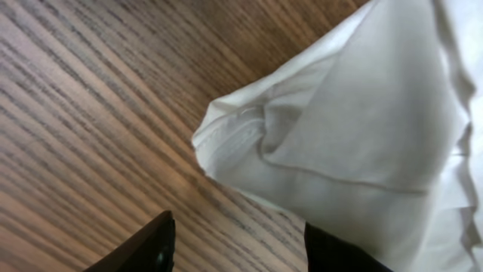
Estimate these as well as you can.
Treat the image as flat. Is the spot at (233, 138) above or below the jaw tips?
above
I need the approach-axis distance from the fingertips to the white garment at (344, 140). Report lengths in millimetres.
10 millimetres
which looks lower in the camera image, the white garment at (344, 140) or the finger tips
the finger tips
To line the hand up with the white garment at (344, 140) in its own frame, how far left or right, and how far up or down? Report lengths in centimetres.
right by 3.9 centimetres, then up by 3.1 centimetres
